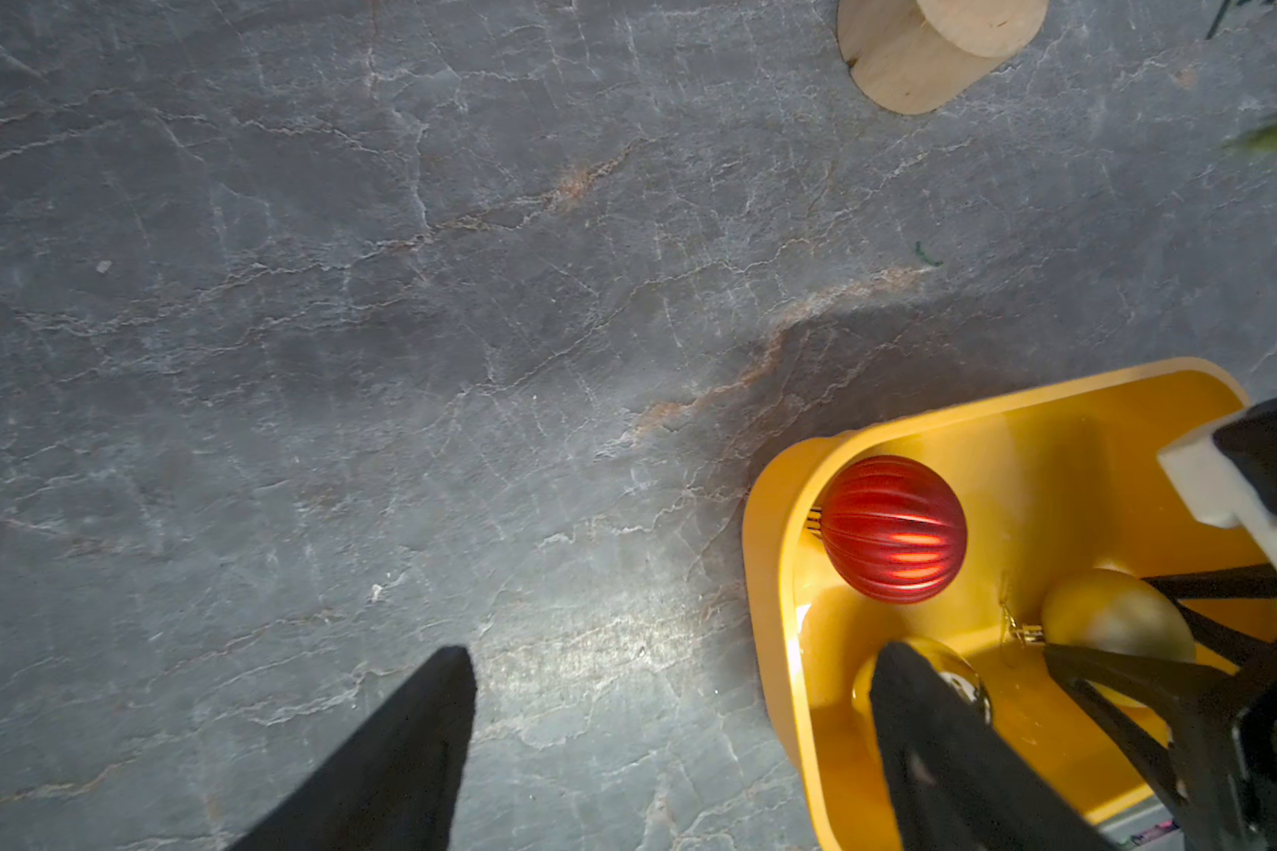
- the red ornament real width: 5.4 cm
- camera-to-red ornament distance: 19.4 cm
